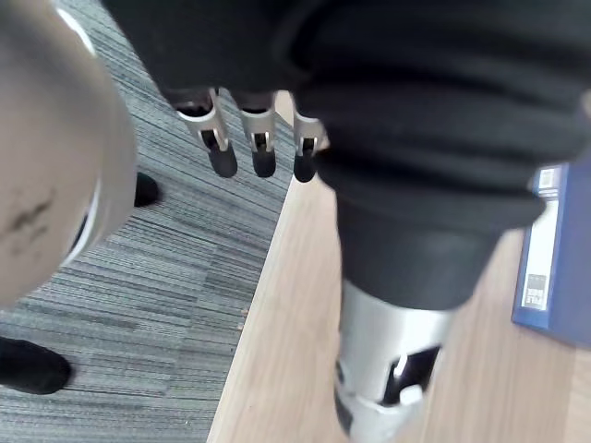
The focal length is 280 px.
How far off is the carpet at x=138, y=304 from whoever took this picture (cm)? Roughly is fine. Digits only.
52
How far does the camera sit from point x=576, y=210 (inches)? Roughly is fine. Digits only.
12
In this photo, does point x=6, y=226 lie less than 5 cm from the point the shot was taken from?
No
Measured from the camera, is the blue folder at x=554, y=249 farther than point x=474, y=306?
Yes
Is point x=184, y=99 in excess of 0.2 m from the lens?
No
